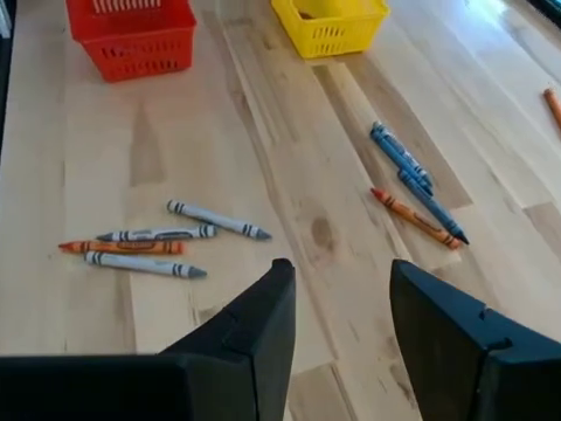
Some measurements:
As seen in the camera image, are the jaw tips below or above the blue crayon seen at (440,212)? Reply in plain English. The jaw tips appear below the blue crayon seen at (440,212) in the camera image.
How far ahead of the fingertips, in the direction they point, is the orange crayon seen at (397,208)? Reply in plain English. 22.5cm more.
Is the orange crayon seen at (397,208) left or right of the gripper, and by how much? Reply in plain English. Close to 6.5cm to the right.
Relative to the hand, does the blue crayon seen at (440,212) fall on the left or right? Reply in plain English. The answer is right.
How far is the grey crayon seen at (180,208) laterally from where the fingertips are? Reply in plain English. Maybe 12.3cm to the left.
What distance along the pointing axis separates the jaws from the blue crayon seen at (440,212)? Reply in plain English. That'd be 22.7cm.
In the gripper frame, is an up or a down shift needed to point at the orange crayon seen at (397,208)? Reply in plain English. Move down.
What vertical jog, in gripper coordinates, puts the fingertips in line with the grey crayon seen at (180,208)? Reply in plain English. You'd move 5.5cm down.
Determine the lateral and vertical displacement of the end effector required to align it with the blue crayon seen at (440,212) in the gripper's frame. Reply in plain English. You'd move 10.4cm to the right and 6.7cm down.
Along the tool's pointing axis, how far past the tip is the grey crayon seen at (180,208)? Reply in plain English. Approx. 20.3cm.
